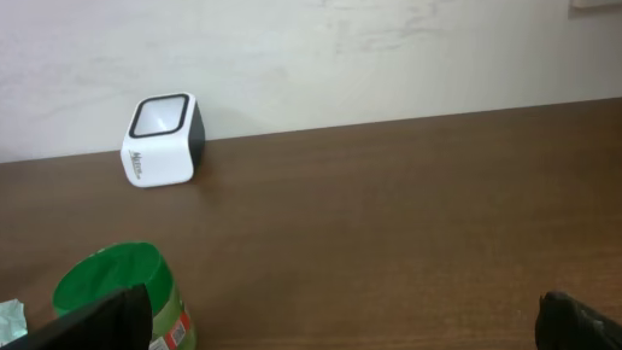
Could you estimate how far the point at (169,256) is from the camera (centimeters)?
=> 41 centimeters.
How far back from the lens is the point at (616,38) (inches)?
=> 21 inches.
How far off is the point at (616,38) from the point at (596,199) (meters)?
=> 0.31 meters.
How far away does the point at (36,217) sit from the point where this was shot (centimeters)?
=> 51 centimeters.
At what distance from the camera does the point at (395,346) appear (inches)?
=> 11 inches.
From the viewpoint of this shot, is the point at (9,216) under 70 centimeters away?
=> Yes.
